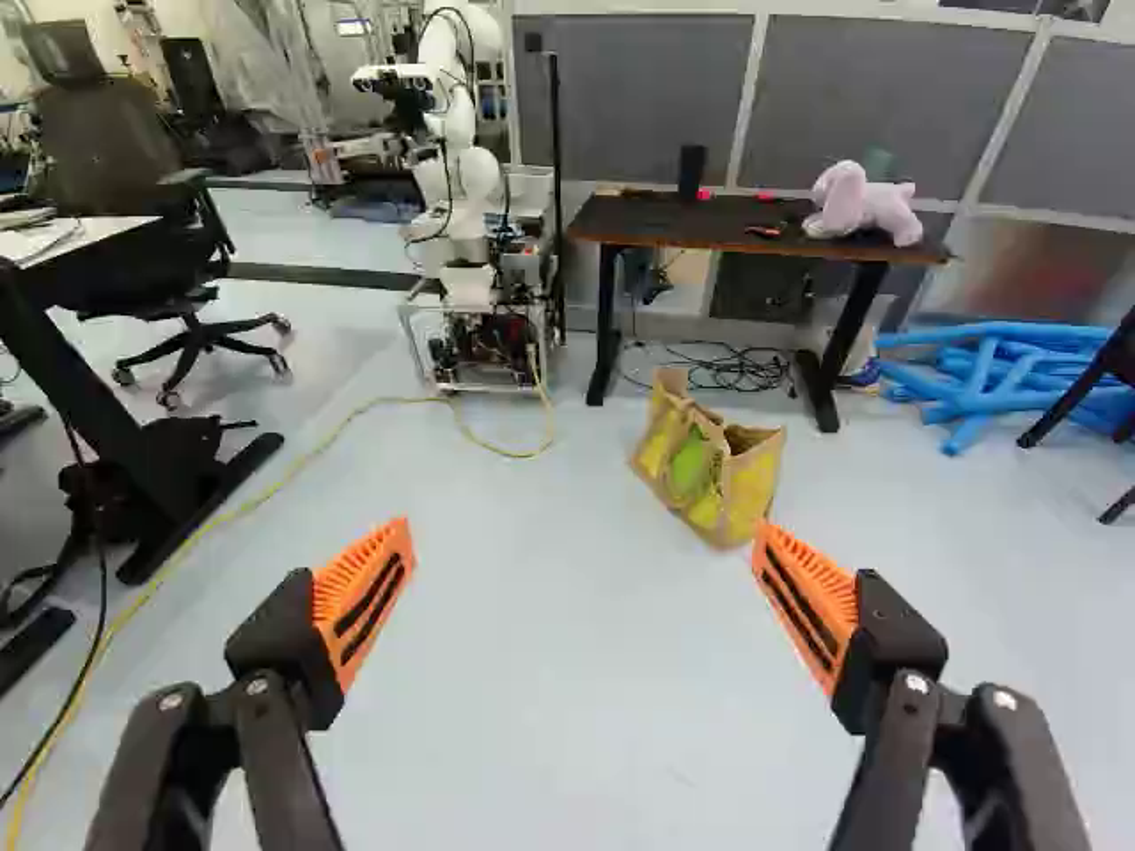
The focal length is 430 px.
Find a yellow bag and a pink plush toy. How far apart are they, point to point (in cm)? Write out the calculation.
Yellow bag: at (699, 488), depth ≈ 119.4 cm
Pink plush toy: at (848, 202), depth ≈ 114.5 cm
Offset in the image plane ≈ 87.5 cm
Depth offset = 119.4 - 114.5 = 4.9 cm
Total distance = sqrt(offset in the image plane^2 + depth offset^2) = sqrt(87.5^2 + 4.9^2) = 87.6 cm
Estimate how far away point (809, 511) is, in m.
1.283
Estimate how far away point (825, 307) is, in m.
1.778
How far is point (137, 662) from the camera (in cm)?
94.3
